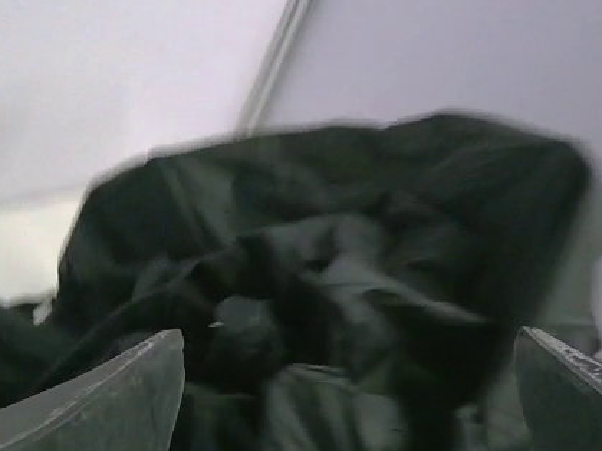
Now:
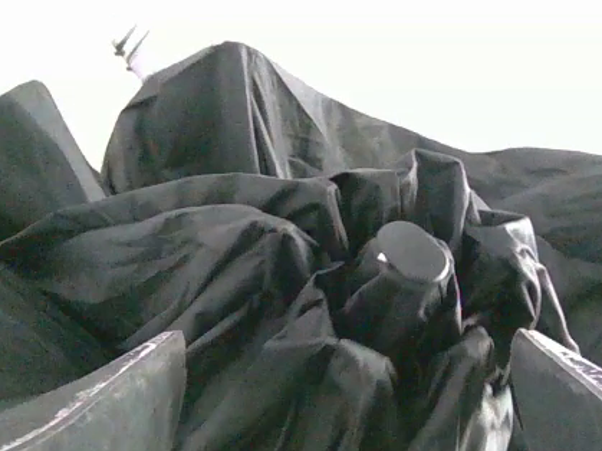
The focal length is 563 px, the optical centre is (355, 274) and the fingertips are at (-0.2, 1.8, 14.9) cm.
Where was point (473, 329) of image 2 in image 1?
[289, 359]
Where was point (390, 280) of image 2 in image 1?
[226, 337]
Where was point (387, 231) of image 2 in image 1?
[223, 305]
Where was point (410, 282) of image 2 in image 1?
[240, 336]
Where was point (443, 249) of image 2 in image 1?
[262, 307]
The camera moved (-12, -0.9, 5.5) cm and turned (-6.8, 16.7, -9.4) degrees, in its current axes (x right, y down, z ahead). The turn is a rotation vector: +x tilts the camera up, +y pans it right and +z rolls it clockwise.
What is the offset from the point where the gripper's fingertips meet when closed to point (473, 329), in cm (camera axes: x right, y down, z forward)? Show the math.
In image 1: (289, 359)
Lens distortion: small
Without the rotation = (289, 359) rotated by (6.8, -16.7, 9.4) degrees = (105, 269)
Shift in x = 105 - 473 = -368 px
Pixels from centre = 105 - 355 = -250 px
Depth = (focal length · move right - pixels from centre · move ahead) / shift = (563 · (-12) - (-250) · 5.5) / (-368) = (-6756 - (-1375)) / (-368) = -5381 / (-368) = 14.6 cm
Right of the camera = (x - centre x) · depth / focal length = (473 - 355) · 14.6 / 563 = 3.1 cm
Down from the camera = (y - centre y) · depth / focal length = (329 - 274) · 14.6 / 563 = 1.4 cm
From the fingertips = (right, down, depth) - fingertips = (3.1, 1.4, 14.6) - (-0.2, 1.8, 14.9) = (3.3, -0.4, -0.3) cm
Between the fingers? maybe
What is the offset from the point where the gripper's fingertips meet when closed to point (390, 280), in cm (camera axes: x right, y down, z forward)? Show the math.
In image 1: (226, 337)
Lens distortion: small
Without the rotation = (226, 337) rotated by (6.8, -16.7, 9.4) degrees = (32, 234)
Shift in x = 32 - 390 = -358 px
Pixels from centre = 32 - 355 = -323 px
Depth = (focal length · move right - pixels from centre · move ahead) / shift = (563 · (-12) - (-323) · 5.5) / (-358) = (-6756 - (-1776.5)) / (-358) = -4979.5 / (-358) = 13.9 cm
Right of the camera = (x - centre x) · depth / focal length = (390 - 355) · 13.9 / 563 = 0.9 cm
Down from the camera = (y - centre y) · depth / focal length = (280 - 274) · 13.9 / 563 = 0.1 cm
From the fingertips = (right, down, depth) - fingertips = (0.9, 0.1, 13.9) - (-0.2, 1.8, 14.9) = (1.1, -1.7, -1.0) cm
Between the fingers? no
